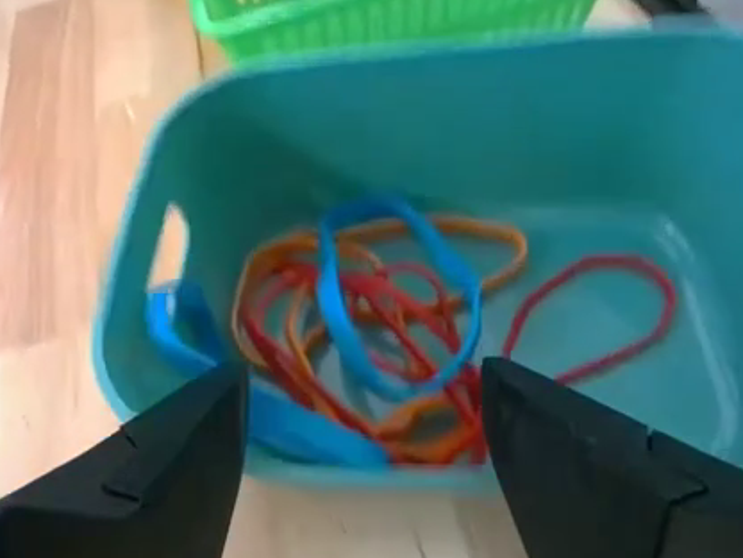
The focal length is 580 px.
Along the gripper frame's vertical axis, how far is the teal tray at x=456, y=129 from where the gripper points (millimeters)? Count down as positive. -39
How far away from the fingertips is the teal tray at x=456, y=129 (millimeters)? 84
